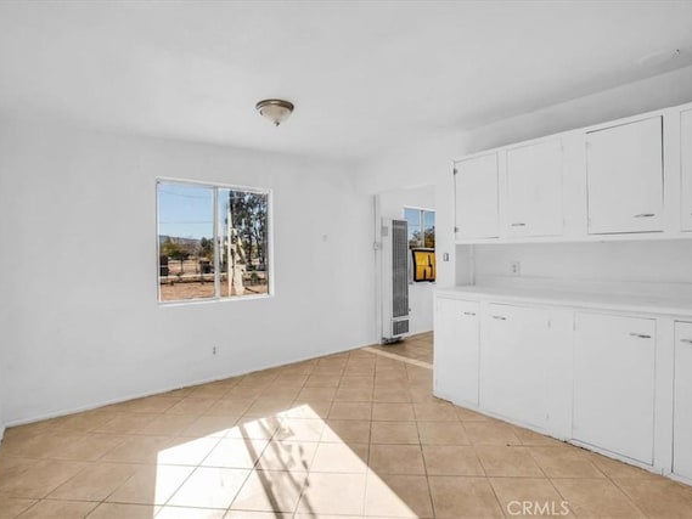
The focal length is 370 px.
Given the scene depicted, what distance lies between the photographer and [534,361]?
264 centimetres

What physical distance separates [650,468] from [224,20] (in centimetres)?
345

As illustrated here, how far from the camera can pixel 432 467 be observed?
2244 mm

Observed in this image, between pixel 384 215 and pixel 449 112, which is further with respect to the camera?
pixel 384 215

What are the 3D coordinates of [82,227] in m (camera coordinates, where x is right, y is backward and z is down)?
(-2.32, -3.32, -0.28)

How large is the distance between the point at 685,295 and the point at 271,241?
12.4 feet

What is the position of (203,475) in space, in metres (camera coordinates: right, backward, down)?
(-0.86, -2.25, 1.31)

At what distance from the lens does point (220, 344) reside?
405cm

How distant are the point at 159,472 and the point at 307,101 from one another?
274 cm

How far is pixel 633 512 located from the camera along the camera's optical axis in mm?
1796

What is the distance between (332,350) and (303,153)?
255cm

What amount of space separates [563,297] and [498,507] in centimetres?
149

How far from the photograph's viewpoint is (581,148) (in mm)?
2543

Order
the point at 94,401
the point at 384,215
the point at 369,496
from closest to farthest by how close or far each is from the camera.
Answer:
the point at 369,496 → the point at 94,401 → the point at 384,215

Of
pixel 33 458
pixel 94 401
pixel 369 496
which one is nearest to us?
pixel 369 496

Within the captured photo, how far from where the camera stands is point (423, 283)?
6008mm

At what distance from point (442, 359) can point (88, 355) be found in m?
3.15

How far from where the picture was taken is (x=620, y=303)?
2.27m

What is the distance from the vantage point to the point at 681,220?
213cm

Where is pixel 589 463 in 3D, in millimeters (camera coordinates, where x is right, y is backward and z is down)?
(1508, -2221, 1265)

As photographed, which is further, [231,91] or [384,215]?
[384,215]

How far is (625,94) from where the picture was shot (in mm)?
2604

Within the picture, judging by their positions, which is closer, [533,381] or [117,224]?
[533,381]
